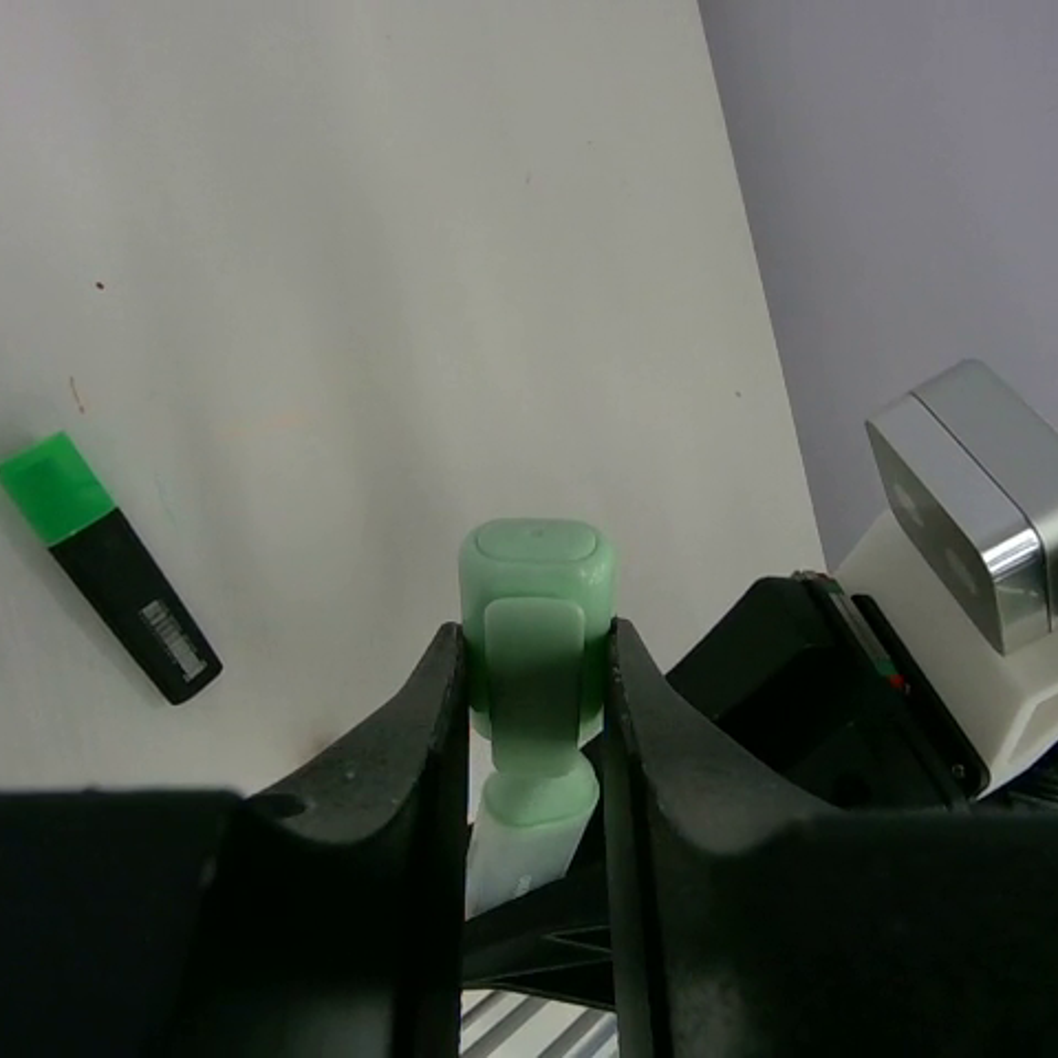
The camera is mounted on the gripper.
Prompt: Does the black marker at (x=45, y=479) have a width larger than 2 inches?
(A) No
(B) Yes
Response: (A) No

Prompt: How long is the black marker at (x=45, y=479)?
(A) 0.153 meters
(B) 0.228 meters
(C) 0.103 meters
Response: (C) 0.103 meters

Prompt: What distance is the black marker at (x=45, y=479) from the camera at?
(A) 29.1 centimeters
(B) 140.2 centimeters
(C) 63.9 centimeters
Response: (A) 29.1 centimeters

